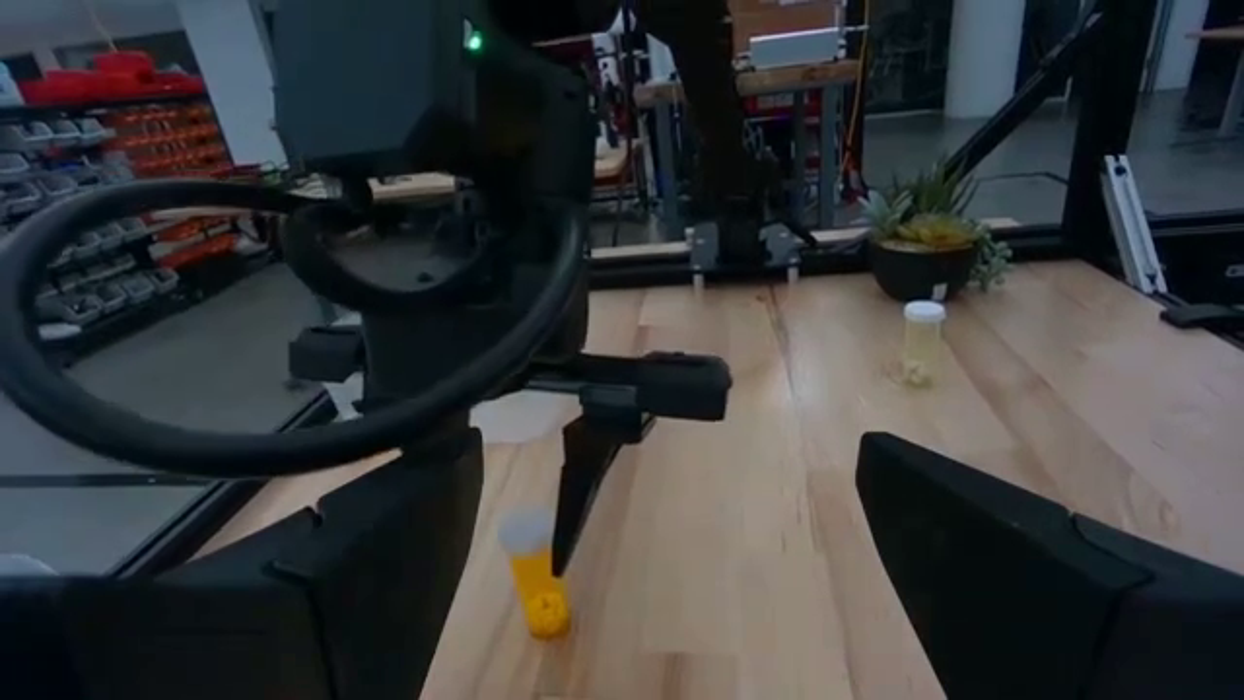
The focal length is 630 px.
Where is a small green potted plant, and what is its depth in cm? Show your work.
Pixel: (935, 251)
Edge pixels: (906, 181), (956, 295)
Apparent size = sqrt((956 - 906)**2 + (295 - 181)**2) = 124 px
True size ~ 12.5 cm
Depth = focal length * true size / apparent size = 630 * 12.5 / 124 = 63.5 cm
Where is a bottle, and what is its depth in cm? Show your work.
Pixel: (922, 312)
Edge pixels: (921, 386), (925, 302)
Apparent size = sqrt((925 - 921)**2 + (386 - 302)**2) = 84 px
True size ~ 6.6 cm
Depth = focal length * true size / apparent size = 630 * 6.6 / 84 = 49.5 cm
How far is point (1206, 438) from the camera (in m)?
0.385
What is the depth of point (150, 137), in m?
3.831
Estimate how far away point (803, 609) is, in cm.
30.3
